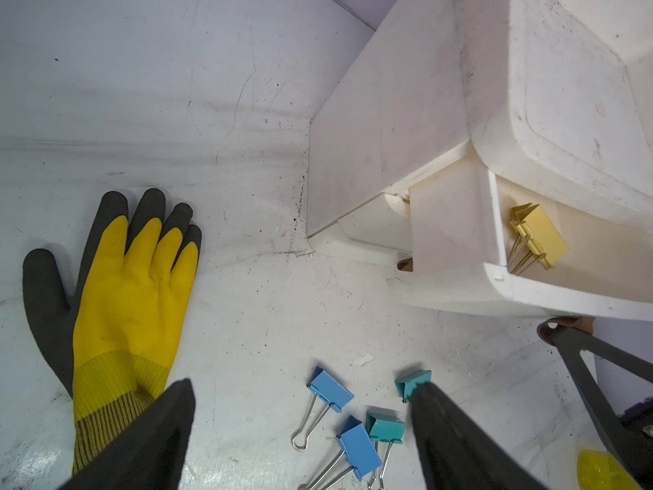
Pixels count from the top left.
For this image, determine the depth of the blue clips at pixel column 331, row 390. Answer in a sentence. The blue clips at pixel column 331, row 390 appears at a camera distance of 32 centimetres.
Quick one: depth of the spot at column 53, row 366? Answer in a sentence. The distance from the camera to the spot at column 53, row 366 is 21 centimetres.
Tell me which of the spot at column 483, row 229 and the spot at column 563, row 130 is more distant from the lens. Answer in a sentence. Of the spot at column 483, row 229 and the spot at column 563, row 130, the more remote from the camera is the spot at column 563, row 130.
How far does the camera sit from the spot at column 312, row 366? Answer in a sentence. Along the camera's viewing axis, the spot at column 312, row 366 is 33 centimetres out.
Estimate the true distance between the blue clips at pixel column 331, row 390 and the spot at column 483, row 229. Answer in a sentence. Measured point to point, the blue clips at pixel column 331, row 390 and the spot at column 483, row 229 are 24 centimetres apart.
Which is the closer of the two, the spot at column 45, row 370 or the spot at column 312, row 306? Answer in a sentence. Between the spot at column 45, row 370 and the spot at column 312, row 306, the one closer to the camera is the spot at column 45, row 370.
Quick one: depth of the spot at column 508, row 395? Answer in a sentence. The spot at column 508, row 395 appears at a camera distance of 48 centimetres.
